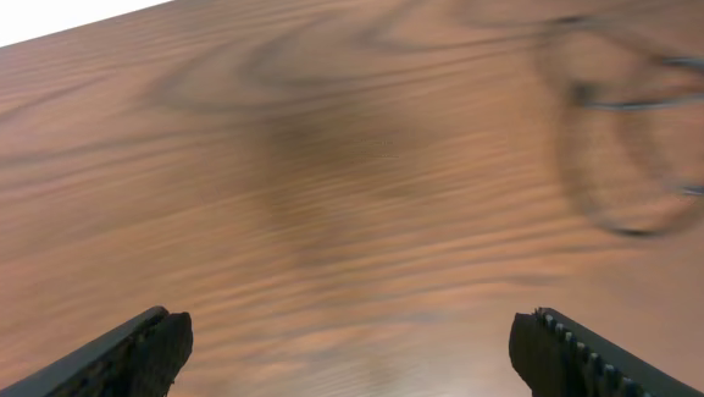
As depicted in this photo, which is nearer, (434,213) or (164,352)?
(164,352)

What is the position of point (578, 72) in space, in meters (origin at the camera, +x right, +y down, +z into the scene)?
(0.202, -0.112, 0.348)

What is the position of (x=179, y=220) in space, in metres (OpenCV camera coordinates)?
(-0.141, 0.018, 0.323)

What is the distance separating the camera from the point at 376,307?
0.302 m

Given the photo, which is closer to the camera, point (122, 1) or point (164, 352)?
point (164, 352)

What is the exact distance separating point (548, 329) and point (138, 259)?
1.032 feet

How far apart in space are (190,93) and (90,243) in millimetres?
151

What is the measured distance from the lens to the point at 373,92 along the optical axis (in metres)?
0.348

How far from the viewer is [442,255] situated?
310 mm

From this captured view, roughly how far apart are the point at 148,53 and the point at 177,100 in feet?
0.200

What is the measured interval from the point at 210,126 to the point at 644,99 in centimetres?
37.9

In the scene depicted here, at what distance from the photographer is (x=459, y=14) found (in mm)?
366

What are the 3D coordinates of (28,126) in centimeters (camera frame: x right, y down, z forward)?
(-28.9, -6.4, 34.9)

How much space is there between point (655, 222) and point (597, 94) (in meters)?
0.117

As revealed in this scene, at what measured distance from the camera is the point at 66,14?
36.1 centimetres

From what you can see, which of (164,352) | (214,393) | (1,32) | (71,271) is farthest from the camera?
(1,32)

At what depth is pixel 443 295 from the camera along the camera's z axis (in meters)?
0.302

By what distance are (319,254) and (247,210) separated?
0.070 m

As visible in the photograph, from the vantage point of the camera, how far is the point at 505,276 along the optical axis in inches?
11.99

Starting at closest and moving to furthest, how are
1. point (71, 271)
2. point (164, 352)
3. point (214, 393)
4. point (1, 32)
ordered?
point (164, 352)
point (214, 393)
point (71, 271)
point (1, 32)

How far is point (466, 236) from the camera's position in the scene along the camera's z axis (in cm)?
31.3

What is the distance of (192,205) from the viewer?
1.070 ft

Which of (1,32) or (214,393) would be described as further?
(1,32)
